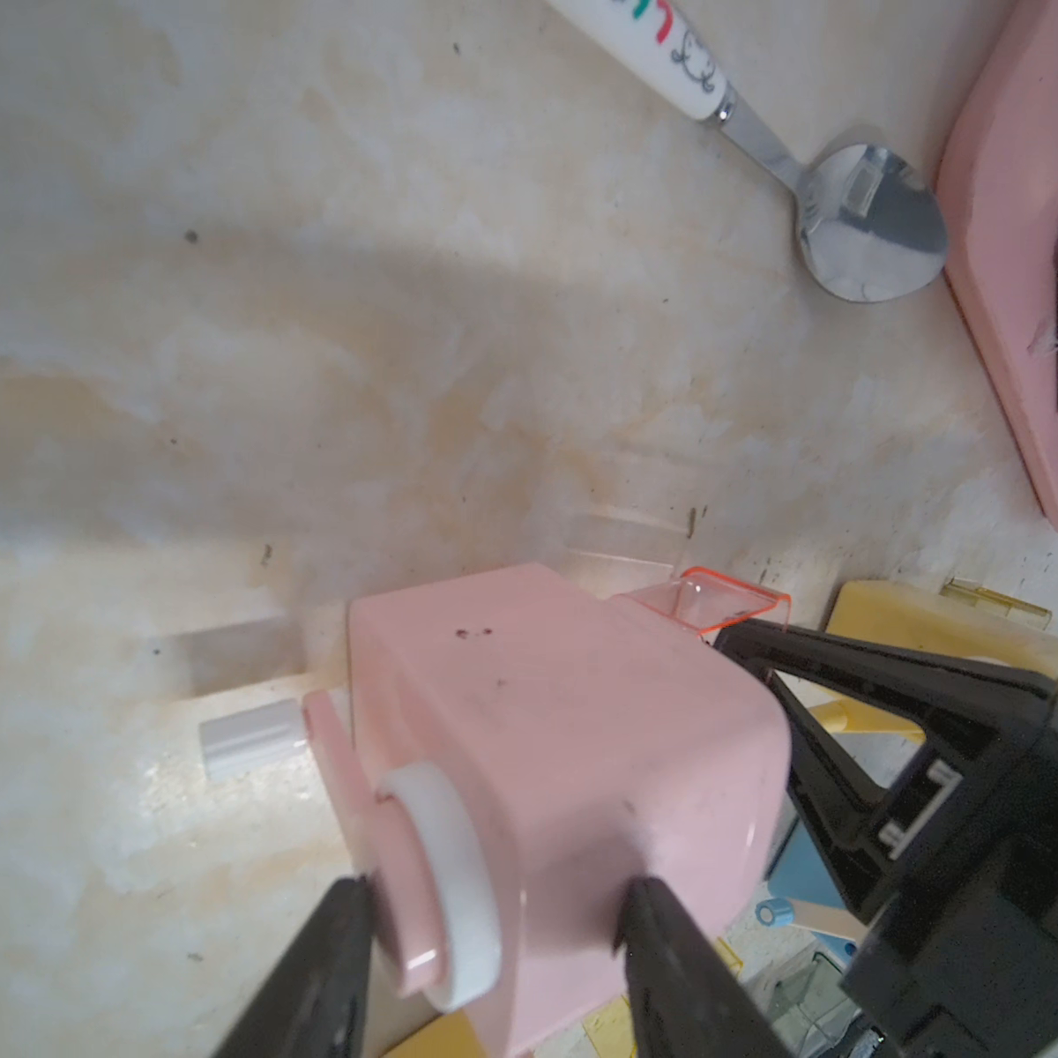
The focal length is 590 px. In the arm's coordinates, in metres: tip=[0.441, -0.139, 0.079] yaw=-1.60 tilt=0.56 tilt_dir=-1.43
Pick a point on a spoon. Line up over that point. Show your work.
Spoon: at (869, 218)
Spot straight below the gripper: (472, 880)
Gap right in the picture ~ 0.160 m
Gap up in the picture ~ 0.100 m
Picture right, in the arm's axes = (cos(yaw), sin(yaw)) = (cos(-1.60), sin(-1.60)) = (-0.029, -1.000)
Picture up, in the arm's axes = (-sin(yaw), cos(yaw)) = (1.000, -0.029)
Move = gap right * picture right + gap up * picture up = 0.160 * (-0.029, -1.000) + 0.100 * (1.000, -0.029) = (0.095, -0.163) m
Target = tip + move = (0.441, -0.139) + (0.095, -0.163) = (0.536, -0.302) m
Distance to move = sqrt(0.095**2 + (-0.163)**2) = 0.189 m
Lined up before the move (within 0.02 m)? 0.189 >= 0.02, so no
